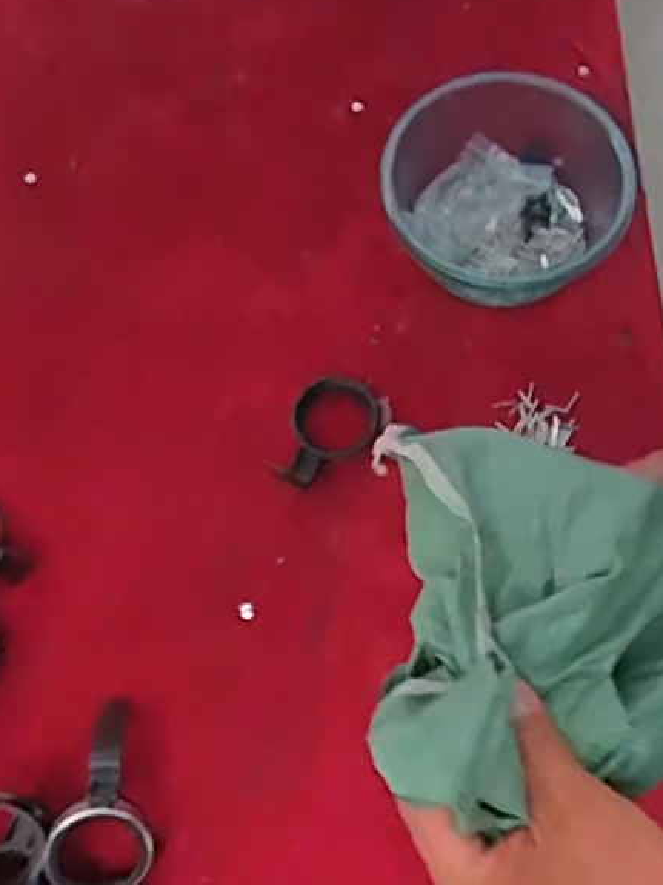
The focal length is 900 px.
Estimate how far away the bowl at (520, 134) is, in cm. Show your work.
Edge pixels: (380, 190), (639, 190)
Actual span: about 22.5 cm
Span in the image = 639 - 380 = 259 px
Distance from the camera = focal length * actual span / span in the image = 900 * 22.5 / 259 = 78.2 cm
